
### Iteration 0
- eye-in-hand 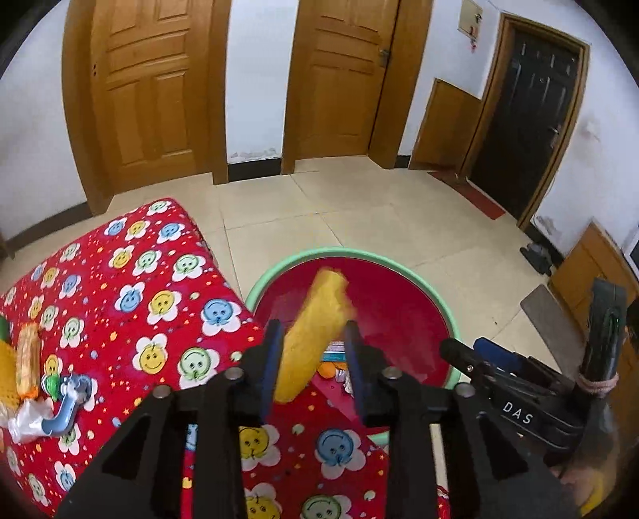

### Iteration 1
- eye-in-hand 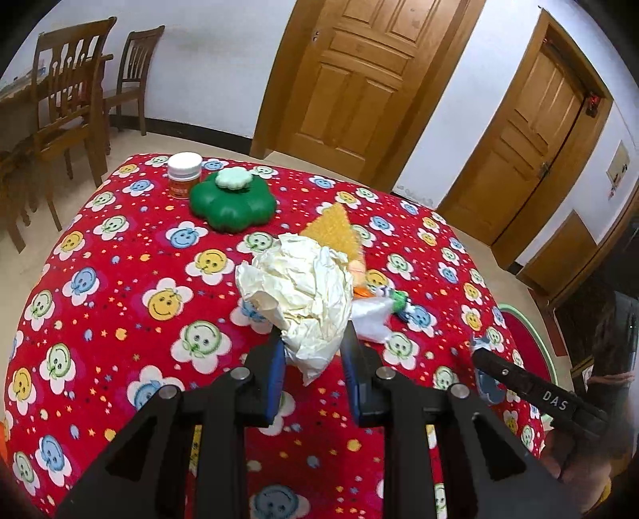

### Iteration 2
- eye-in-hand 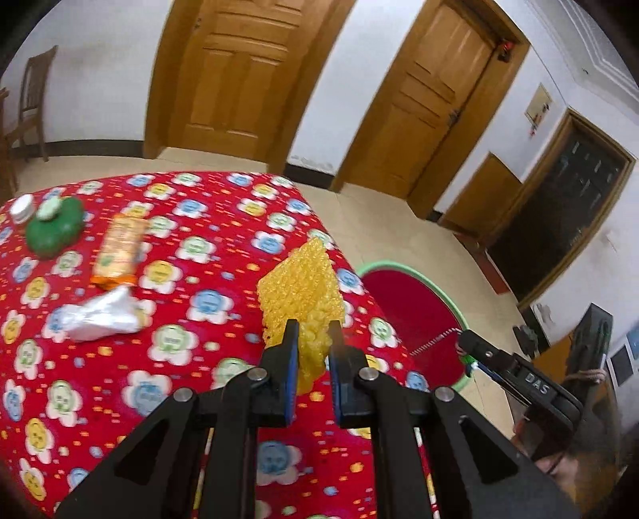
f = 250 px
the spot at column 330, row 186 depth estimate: 169 centimeters
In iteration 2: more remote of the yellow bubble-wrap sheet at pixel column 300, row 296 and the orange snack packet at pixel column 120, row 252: the orange snack packet
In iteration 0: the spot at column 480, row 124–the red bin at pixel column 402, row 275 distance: 246 centimeters
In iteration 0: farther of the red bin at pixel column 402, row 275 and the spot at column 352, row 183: the spot at column 352, row 183
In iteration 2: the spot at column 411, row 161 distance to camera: 188 centimeters
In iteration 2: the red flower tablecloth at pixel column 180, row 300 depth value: 20 centimeters
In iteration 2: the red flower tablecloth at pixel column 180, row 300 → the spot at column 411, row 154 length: 211 centimeters
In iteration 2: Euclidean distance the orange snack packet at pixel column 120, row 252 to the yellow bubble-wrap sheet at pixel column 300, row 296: 18 centimeters
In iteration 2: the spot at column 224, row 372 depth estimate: 17 centimeters
